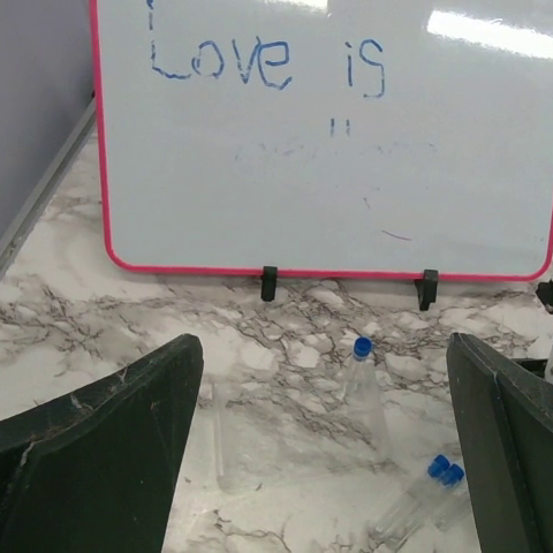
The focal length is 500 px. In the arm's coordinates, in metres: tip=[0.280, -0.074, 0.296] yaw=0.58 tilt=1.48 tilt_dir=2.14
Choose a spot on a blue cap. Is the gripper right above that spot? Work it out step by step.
Blue cap: at (439, 463)
Where the gripper would land: (290, 517)
Offset right in the image ≈ 0.118 m
Offset up in the image ≈ 0.040 m
Image right, in the arm's axes = (cos(yaw), sin(yaw)) = (cos(0.58), sin(0.58)) = (0.836, 0.548)
Image up, in the arm's axes = (-sin(yaw), cos(yaw)) = (-0.548, 0.836)
Move = offset right × image right + offset up × image up = 0.118 × (0.836, 0.548) + 0.040 × (-0.548, 0.836) = (0.077, 0.098) m
Target = tip + move = (0.280, -0.074) + (0.077, 0.098) = (0.357, 0.024) m
Distance to move = √(0.077² + 0.098²) = 0.125 m
Lined up (within 0.02 m)? 0.125 ≥ 0.02, so no
